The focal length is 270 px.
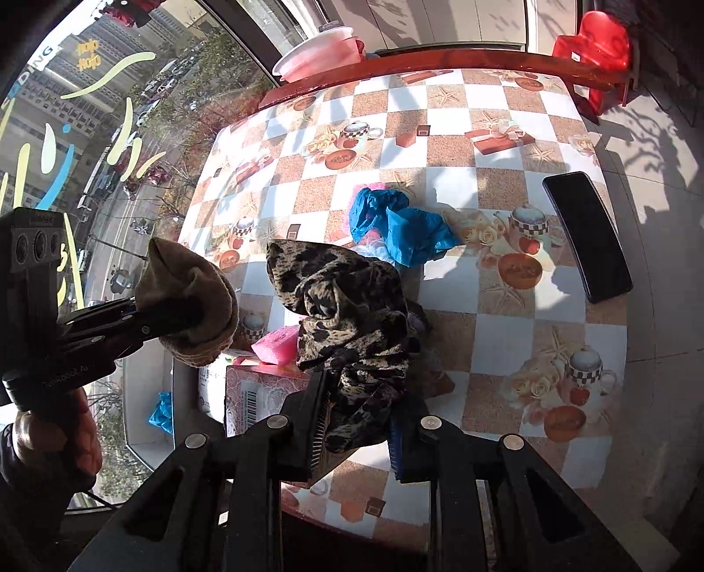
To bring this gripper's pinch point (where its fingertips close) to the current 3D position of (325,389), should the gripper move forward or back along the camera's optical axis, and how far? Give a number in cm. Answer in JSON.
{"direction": "back", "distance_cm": 3.2}

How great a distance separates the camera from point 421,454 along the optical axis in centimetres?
7.1

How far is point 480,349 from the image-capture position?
0.258m

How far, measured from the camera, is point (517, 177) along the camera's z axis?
0.892ft

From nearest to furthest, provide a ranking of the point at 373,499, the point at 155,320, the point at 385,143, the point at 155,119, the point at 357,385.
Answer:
1. the point at 357,385
2. the point at 155,320
3. the point at 373,499
4. the point at 385,143
5. the point at 155,119

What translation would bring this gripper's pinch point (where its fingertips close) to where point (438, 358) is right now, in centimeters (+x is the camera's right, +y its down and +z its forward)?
(8.7, 2.4, 14.3)

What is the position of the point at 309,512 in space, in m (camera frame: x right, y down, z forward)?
(-0.061, 0.282, 0.278)

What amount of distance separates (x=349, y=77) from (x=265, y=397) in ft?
2.610

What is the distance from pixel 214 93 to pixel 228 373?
1016mm

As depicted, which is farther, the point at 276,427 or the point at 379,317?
the point at 379,317

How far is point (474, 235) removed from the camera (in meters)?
0.284

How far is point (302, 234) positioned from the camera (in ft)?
1.216

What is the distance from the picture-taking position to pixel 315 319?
0.339 feet

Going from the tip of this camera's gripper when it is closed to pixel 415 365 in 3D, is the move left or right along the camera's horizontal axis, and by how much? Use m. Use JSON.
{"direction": "right", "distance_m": 0.064}

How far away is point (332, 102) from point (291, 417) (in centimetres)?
52.2

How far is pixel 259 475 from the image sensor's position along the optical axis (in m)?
0.054

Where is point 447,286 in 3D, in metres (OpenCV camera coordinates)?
(0.101, -0.016, 0.285)

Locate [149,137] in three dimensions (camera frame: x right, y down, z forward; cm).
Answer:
(-55.4, -44.2, 47.1)

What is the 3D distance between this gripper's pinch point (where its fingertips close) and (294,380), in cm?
5.1

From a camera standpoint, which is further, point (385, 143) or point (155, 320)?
point (385, 143)

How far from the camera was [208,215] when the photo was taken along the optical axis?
47.6 centimetres

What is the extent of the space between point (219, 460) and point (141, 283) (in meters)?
0.124

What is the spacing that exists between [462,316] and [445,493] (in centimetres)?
24.2

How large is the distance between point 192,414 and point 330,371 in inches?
12.83

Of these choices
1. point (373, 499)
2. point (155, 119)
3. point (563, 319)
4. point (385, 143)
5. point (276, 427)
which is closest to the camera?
point (276, 427)

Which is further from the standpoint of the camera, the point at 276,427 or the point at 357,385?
the point at 357,385

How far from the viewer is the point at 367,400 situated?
9.3 cm
